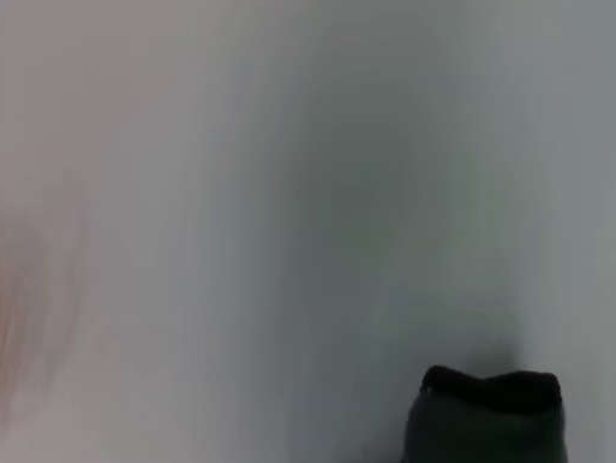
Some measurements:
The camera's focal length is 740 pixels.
Q1. In this picture, how far from the camera is the spot at <185, 141>? A rough figure will do.
A1. Approximately 0.31 m

Q2. How far away from the viewer does the spot at <186, 153> sit? A rough figure will do.
A2. Approximately 0.31 m

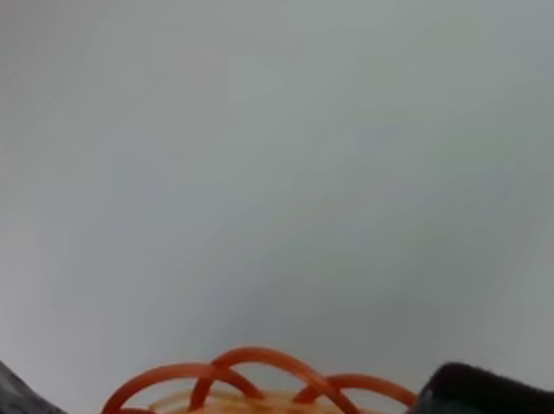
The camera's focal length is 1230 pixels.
Q3. In this picture, how far from the camera is the spot at <527, 192>? A rough figure will do.
A3. Approximately 0.41 m

Q4. How far away from the viewer does the spot at <240, 90> sit? A rough figure will do.
A4. Approximately 0.44 m

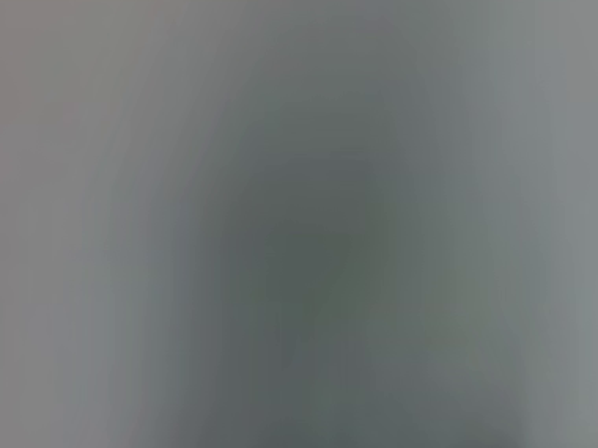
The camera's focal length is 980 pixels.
Q5. In this picture, how far from the camera is the spot at <301, 134>? A rough figure will do.
A5. Approximately 0.29 m

Q6. How far away from the viewer does the spot at <224, 260> sit? A rough figure will do.
A6. Approximately 0.29 m

